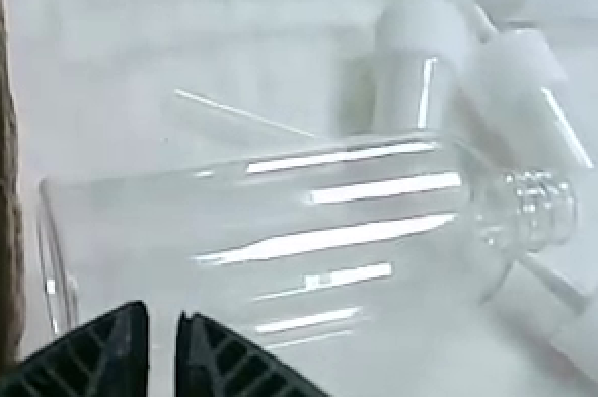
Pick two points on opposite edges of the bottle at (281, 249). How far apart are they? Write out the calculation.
True size ≈ 13.0 cm
Opposite edges: (45, 279), (574, 212)
Size in pixels = √((574 − 45)² + (279 − 212)²) = 533 px
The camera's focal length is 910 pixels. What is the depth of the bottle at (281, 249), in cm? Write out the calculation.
Distance = focal length × true size / size in pixels = 910 × 13.0 / 533 = 22.2 cm
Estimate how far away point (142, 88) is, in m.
0.23
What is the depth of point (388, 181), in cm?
22.6
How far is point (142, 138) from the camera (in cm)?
22.3
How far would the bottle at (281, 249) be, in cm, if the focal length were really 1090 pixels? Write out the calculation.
Distance = focal length × true size / size in pixels = 1090 × 13.0 / 533 = 26.6 cm
